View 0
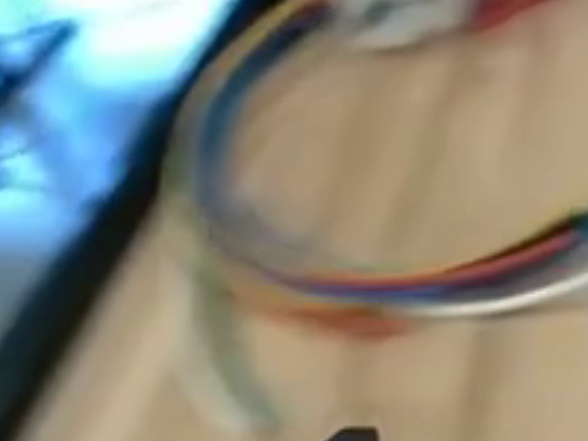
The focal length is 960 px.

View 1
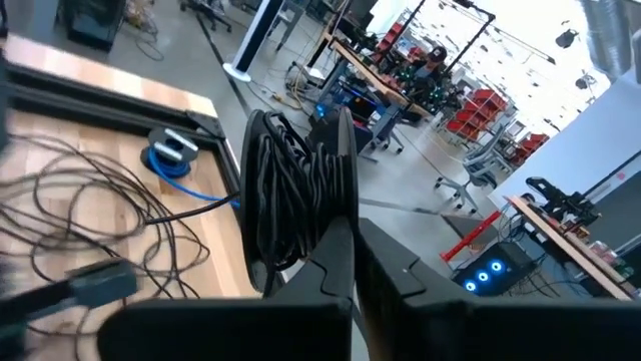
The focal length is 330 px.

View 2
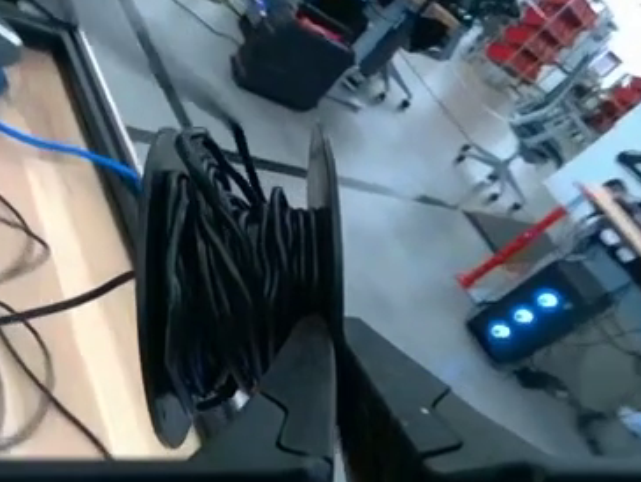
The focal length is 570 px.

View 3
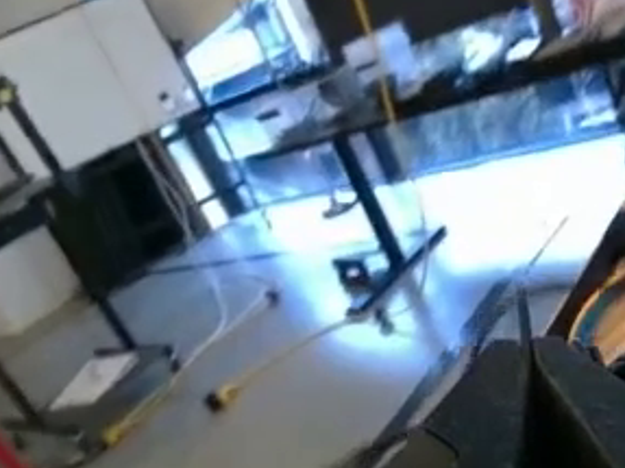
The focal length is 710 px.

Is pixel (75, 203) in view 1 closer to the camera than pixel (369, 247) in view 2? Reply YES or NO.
YES.

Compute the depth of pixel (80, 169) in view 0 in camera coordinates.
254.6 centimetres.

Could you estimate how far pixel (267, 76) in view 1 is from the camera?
363.0 centimetres.

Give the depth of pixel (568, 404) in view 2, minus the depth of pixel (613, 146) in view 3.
-64.9 centimetres.

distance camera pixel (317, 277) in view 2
11.9 centimetres.

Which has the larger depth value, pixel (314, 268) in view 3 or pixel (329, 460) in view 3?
Pixel (314, 268) in view 3.

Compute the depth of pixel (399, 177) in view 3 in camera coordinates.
405.5 centimetres.

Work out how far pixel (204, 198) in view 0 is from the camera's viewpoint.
47.6 centimetres.

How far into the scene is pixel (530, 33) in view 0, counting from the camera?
51.2 centimetres.

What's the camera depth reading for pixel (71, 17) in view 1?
194.5 centimetres.

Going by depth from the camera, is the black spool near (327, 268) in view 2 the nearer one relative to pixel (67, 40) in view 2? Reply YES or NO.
YES.

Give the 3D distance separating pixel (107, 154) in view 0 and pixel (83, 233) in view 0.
212.8 centimetres.

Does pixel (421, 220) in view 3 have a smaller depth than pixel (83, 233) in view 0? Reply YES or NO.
NO.

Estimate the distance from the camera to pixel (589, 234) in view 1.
243.4 centimetres.

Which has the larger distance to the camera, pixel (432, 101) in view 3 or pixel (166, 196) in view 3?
Pixel (166, 196) in view 3.

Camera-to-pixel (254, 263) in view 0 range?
42.6 centimetres.

